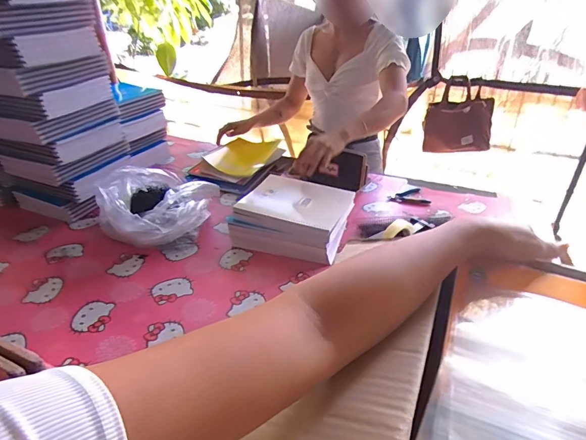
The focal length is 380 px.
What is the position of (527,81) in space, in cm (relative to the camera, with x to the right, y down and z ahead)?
(96.6, -57.1, 155.8)

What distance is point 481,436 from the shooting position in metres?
0.257

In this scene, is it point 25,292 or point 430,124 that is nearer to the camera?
point 25,292

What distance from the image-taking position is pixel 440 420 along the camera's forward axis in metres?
0.266

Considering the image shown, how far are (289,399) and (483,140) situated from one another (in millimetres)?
1590

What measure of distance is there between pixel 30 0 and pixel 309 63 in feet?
2.805

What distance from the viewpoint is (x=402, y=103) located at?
1.088m

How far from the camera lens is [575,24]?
1.563 meters

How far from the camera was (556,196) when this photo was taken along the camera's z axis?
1.640 meters

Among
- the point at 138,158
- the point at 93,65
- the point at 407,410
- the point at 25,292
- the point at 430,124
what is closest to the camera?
the point at 407,410

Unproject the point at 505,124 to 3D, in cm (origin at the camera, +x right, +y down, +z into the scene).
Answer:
(89.4, -40.3, 159.3)

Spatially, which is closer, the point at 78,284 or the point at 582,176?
the point at 78,284

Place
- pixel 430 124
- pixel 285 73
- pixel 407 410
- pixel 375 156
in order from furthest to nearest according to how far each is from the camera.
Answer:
pixel 285 73, pixel 430 124, pixel 375 156, pixel 407 410

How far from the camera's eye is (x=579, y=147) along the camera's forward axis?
1529 mm

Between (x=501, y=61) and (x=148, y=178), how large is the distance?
5.280ft

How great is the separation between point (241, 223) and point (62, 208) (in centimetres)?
49.5

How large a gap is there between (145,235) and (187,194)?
14.0 cm

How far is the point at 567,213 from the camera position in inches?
64.92

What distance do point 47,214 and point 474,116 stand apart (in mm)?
1558

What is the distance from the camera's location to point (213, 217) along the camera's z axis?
1.168m

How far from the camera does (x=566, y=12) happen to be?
5.095ft

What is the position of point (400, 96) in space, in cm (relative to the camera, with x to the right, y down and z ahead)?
(30.4, -34.9, 107.3)
